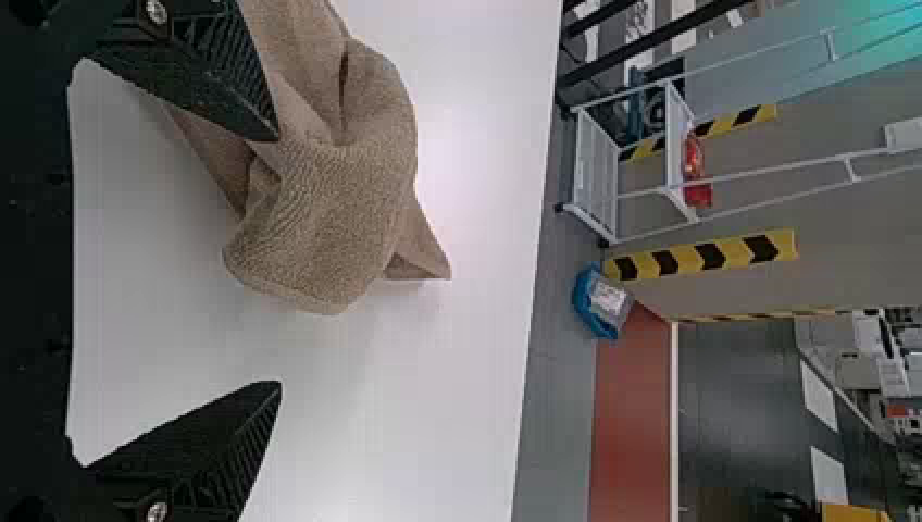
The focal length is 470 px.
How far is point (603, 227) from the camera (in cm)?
222.4
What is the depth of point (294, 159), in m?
0.242
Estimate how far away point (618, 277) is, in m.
2.290
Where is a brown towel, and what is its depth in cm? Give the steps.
Pixel: (333, 231)
Opposite edges: (216, 179), (413, 117)
Apparent span = √((413 − 216)² + (179 − 117)²) = 207 px
Actual span ≈ 12.5 cm
Depth = focal length × actual span ÷ apparent span = 470 × 12.5 ÷ 207 = 28.4 cm
